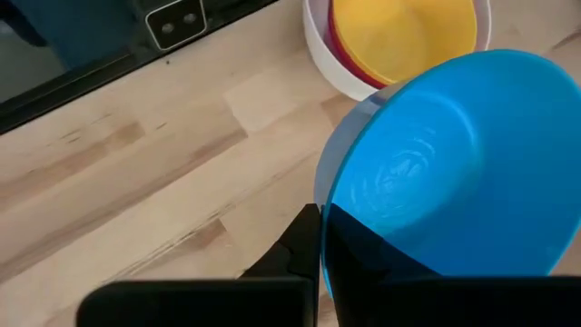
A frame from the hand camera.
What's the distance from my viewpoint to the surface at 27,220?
21.4 cm
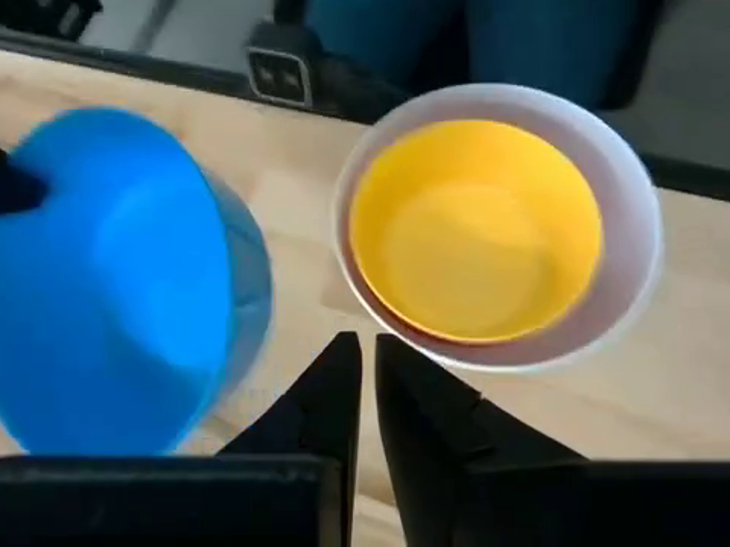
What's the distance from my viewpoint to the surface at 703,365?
28.1 cm
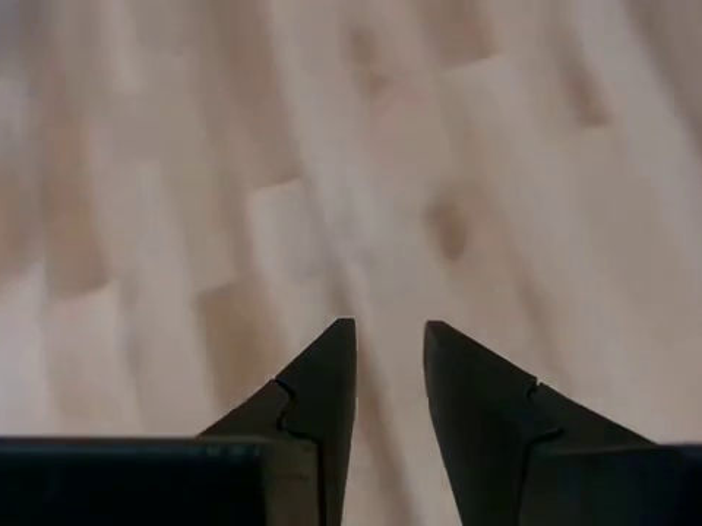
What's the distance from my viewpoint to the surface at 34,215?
27.7 cm
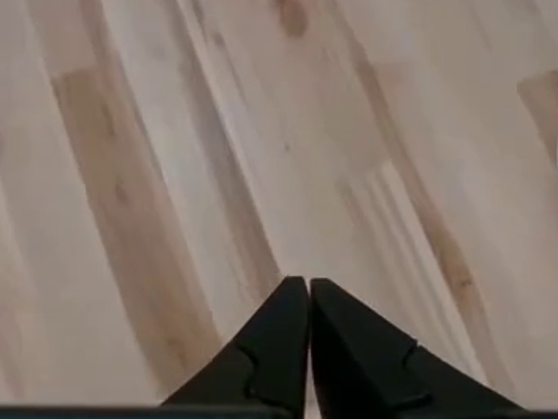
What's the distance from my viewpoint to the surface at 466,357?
29.1 cm
